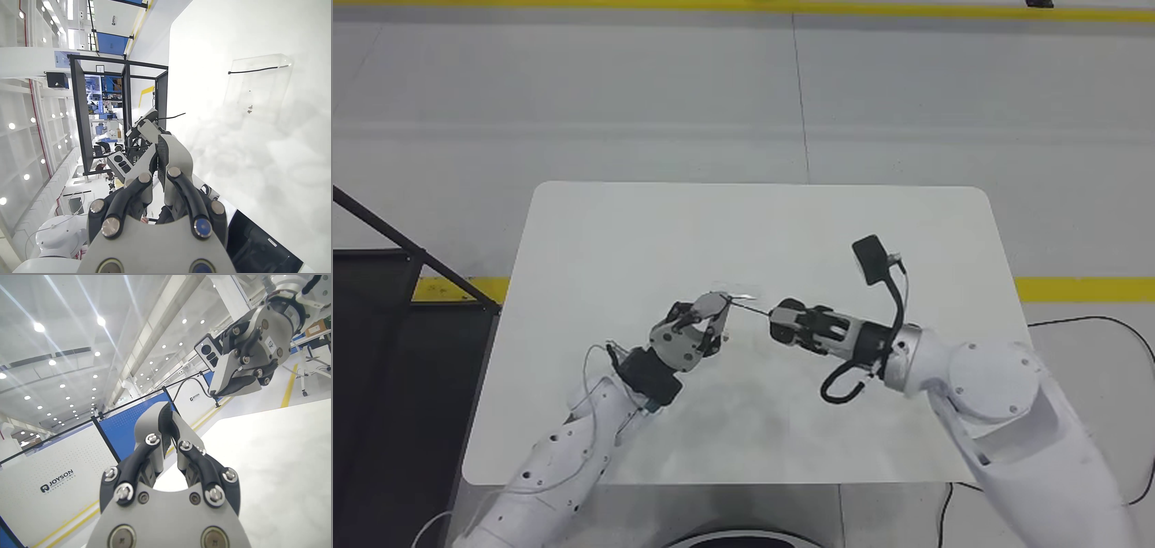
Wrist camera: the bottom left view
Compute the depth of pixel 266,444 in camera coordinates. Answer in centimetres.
36.1 cm

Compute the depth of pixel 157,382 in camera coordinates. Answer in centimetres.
615.7 cm

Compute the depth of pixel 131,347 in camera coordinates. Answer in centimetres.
480.5 cm

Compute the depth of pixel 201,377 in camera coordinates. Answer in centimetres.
337.2 cm

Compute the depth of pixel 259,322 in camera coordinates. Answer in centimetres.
13.0 cm

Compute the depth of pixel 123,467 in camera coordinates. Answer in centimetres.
7.5 cm

